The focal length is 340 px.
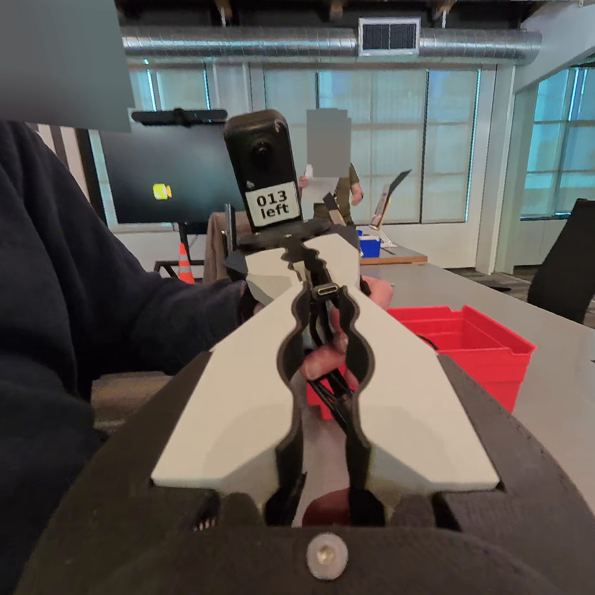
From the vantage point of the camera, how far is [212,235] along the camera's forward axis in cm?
233.0

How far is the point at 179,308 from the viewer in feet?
1.34

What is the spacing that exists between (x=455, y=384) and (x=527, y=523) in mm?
33

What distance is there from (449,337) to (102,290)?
0.55 m

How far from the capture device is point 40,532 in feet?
0.73

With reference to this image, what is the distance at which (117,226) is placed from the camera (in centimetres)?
464.9

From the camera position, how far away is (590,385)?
49.1 cm

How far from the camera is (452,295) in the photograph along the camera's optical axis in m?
1.12

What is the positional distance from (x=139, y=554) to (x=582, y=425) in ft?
1.78

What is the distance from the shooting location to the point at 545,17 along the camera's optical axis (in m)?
3.91

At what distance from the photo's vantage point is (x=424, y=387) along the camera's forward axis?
8.0 centimetres

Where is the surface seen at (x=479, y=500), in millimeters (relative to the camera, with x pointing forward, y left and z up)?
(56, -33, -37)

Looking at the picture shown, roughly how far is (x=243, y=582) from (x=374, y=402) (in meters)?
0.04

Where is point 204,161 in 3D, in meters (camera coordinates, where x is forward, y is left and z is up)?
(3.678, 0.903, 1.338)

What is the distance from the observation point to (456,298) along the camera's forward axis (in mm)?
1083

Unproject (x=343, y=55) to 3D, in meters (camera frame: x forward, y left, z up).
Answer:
(4.123, -0.570, 2.740)
